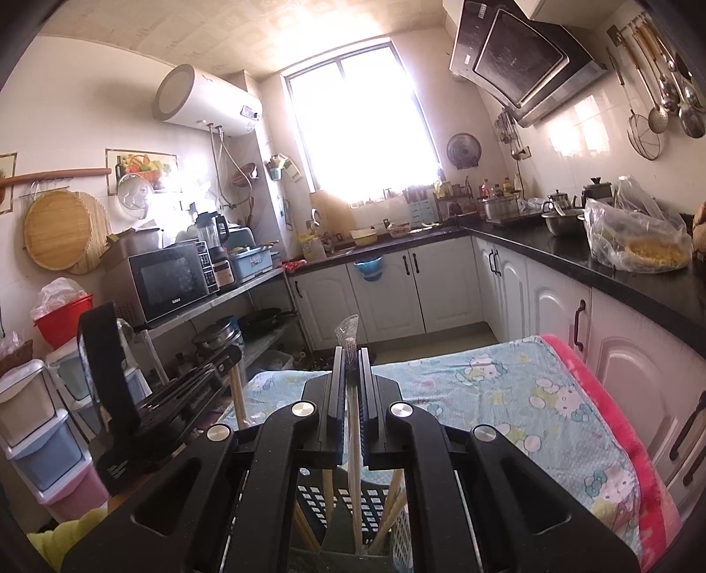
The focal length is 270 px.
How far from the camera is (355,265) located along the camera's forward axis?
1.694 metres

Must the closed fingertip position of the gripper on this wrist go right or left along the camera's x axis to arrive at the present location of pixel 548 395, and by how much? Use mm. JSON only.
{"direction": "right", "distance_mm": 335}

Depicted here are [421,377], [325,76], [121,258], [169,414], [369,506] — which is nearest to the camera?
[169,414]

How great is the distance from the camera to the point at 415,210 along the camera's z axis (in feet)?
6.764

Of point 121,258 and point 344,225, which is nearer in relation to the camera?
point 121,258

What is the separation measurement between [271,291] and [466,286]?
134.3 cm

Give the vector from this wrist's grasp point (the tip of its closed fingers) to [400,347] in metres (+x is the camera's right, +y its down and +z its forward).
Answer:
(0.343, 0.359, 1.700)

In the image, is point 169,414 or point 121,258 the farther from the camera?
point 121,258

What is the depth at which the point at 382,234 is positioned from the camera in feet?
6.824

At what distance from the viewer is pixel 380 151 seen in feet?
6.883

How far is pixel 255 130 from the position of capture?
1888 millimetres

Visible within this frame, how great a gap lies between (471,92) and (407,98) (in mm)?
578

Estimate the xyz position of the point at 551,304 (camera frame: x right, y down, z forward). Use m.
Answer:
(0.567, 0.041, 0.613)

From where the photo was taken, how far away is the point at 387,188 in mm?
2138

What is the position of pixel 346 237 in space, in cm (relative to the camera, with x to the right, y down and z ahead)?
(-3.8, -43.4, 220.9)

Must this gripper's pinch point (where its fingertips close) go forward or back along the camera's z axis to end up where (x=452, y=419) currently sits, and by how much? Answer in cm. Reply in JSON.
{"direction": "forward", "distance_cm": 26.0}

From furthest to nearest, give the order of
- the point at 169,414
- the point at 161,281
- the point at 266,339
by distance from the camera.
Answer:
the point at 266,339 → the point at 161,281 → the point at 169,414

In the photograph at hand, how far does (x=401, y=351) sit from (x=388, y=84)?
7.508 ft

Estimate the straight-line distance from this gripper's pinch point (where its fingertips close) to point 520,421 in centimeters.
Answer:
36.7

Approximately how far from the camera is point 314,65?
199.1cm

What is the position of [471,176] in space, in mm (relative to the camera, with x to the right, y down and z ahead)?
(955, -902, 1868)

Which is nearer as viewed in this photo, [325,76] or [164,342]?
[164,342]

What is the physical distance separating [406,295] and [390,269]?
7.54 inches

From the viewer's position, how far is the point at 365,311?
181.4 cm

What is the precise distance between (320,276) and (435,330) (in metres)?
0.862

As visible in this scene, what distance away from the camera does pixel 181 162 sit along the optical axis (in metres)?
1.425

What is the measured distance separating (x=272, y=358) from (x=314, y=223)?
0.996 meters
